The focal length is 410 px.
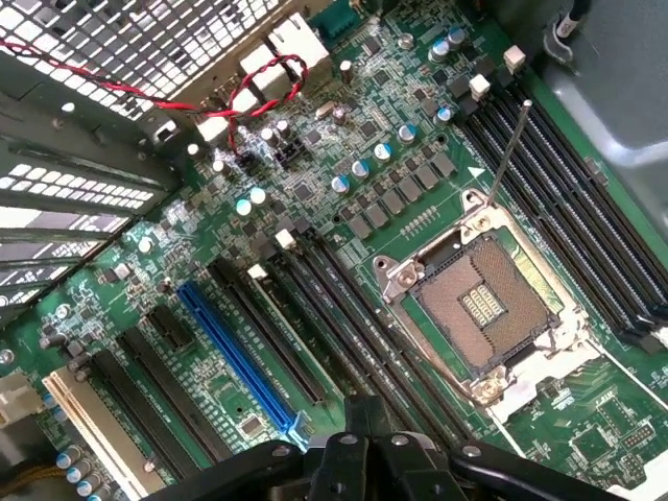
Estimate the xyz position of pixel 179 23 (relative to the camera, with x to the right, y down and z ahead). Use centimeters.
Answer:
(-5.4, -8.2, 14.3)

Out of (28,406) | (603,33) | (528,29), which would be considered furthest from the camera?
(28,406)

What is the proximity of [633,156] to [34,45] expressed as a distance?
236 mm

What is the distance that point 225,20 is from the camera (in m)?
0.159

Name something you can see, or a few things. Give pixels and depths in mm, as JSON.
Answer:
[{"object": "socket", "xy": [482, 301], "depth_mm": 210}]

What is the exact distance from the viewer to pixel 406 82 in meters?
0.208

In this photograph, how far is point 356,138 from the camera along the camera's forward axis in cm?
21.0

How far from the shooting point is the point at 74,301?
221 mm

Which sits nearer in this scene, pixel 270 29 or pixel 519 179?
pixel 270 29

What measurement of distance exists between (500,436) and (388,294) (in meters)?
0.093

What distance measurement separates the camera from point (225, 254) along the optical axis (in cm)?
21.6

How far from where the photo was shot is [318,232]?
0.212 m

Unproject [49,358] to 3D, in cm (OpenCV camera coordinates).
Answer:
(-15.5, 5.6, 22.2)

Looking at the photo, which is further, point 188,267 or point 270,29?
point 188,267

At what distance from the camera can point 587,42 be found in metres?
0.171

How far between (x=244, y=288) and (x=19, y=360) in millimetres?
134

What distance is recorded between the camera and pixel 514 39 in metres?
0.202

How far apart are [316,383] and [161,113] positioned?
0.150 m
